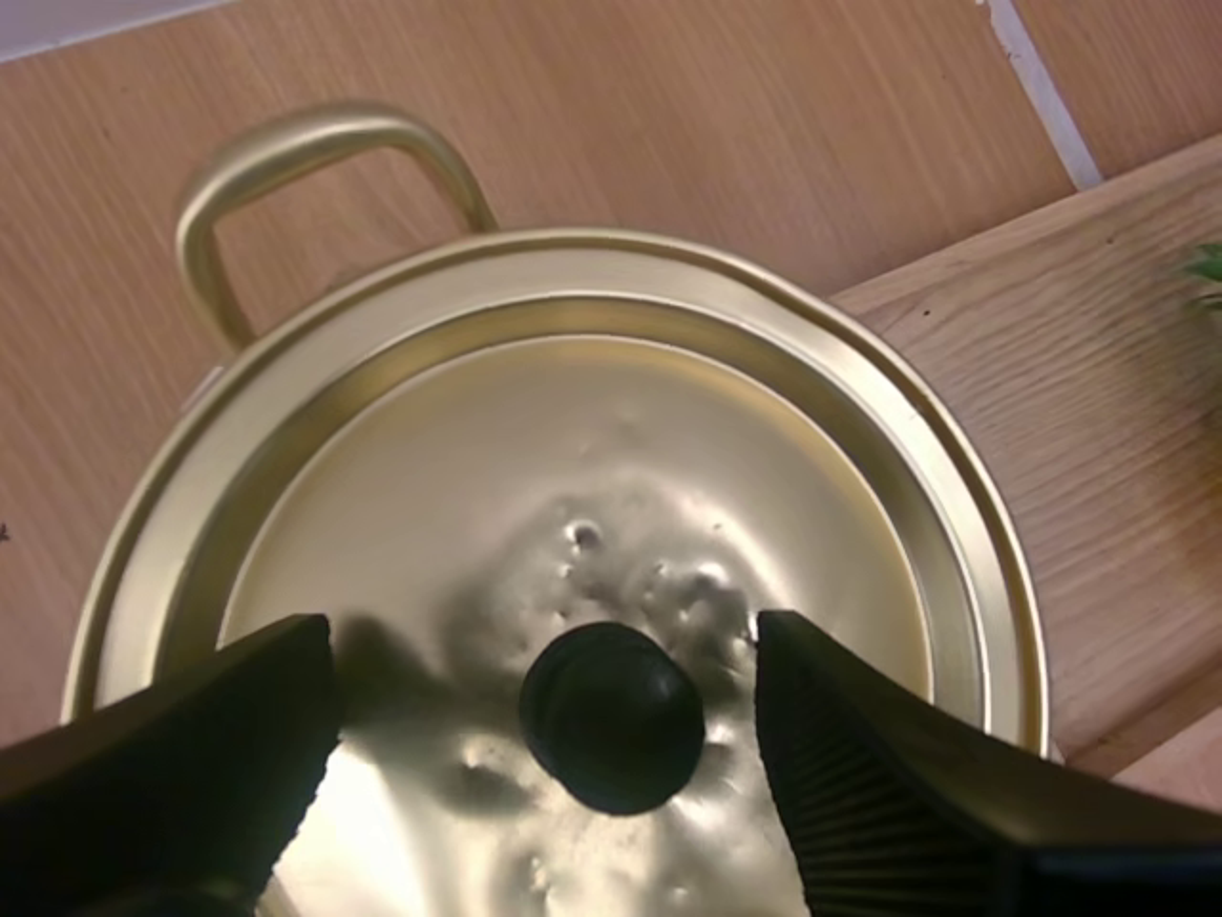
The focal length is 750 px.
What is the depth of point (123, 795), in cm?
6.8
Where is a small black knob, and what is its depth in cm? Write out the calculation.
Location: (608, 707)
Edge pixels: (555, 776), (671, 660)
Span in the image = sqrt((671 - 555)^2 + (776 - 660)^2) = 164 px
Real span: about 2.3 cm
Depth = focal length * real span / span in the image = 750 * 2.3 / 164 = 10.5 cm
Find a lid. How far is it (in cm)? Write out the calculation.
Location: (524, 438)
Edge pixels: (154, 468), (1044, 686)
Span in the image = sqrt((1044 - 154)^2 + (686 - 468)^2) = 916 px
Real span: about 16.7 cm
Depth = focal length * real span / span in the image = 750 * 16.7 / 916 = 13.7 cm
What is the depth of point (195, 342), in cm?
19.6
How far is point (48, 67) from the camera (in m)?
0.198
